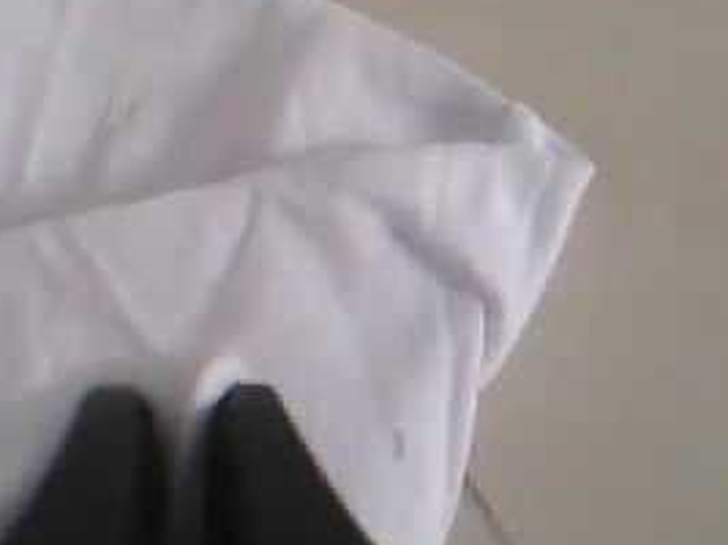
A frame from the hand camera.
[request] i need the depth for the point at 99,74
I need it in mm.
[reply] Approximately 293 millimetres
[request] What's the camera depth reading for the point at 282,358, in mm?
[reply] Approximately 265 millimetres
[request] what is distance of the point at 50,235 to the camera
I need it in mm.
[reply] Approximately 275 millimetres
